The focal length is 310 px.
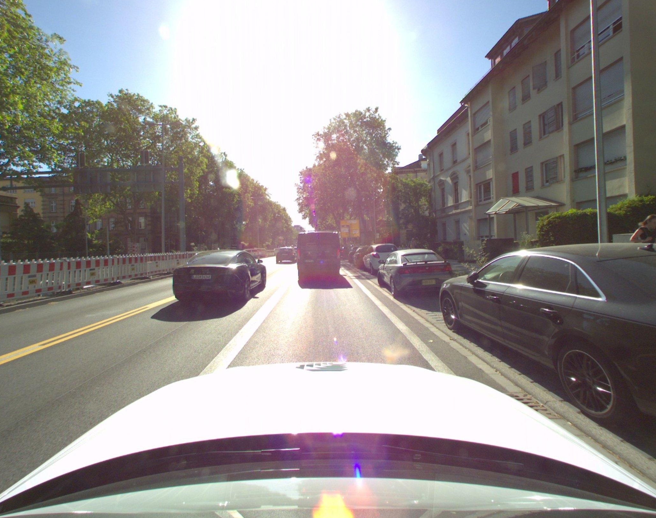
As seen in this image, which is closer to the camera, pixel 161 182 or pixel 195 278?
pixel 195 278

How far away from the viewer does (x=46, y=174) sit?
19.8 m

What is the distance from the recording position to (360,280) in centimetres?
1341

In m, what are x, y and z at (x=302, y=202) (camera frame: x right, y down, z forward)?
(-4.83, -10.40, 56.83)

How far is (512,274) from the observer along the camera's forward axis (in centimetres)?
388

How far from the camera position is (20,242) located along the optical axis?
83.5 ft

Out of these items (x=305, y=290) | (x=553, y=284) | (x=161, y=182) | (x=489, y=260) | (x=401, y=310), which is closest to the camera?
(x=553, y=284)

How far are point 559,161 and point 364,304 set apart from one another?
16246 millimetres

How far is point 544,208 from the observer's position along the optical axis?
18.7 meters

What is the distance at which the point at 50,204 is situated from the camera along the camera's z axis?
54.6 metres

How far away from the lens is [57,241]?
3178 centimetres

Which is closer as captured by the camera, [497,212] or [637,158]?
[637,158]

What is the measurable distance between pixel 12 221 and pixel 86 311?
117ft

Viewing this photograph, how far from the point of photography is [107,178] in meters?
20.4

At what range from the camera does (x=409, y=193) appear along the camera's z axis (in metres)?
36.1

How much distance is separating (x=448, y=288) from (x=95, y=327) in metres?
6.66

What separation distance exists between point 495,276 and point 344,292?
6125 mm

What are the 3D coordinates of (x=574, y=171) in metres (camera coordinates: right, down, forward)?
(12.14, -4.26, 15.59)

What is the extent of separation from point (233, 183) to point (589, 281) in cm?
5873

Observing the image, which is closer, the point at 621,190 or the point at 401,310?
the point at 401,310

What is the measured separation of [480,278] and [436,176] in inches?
1319

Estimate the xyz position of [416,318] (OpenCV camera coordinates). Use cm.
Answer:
(183, 121, 660)

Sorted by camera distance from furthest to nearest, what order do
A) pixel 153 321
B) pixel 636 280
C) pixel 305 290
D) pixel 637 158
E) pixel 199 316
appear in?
pixel 637 158
pixel 305 290
pixel 199 316
pixel 153 321
pixel 636 280
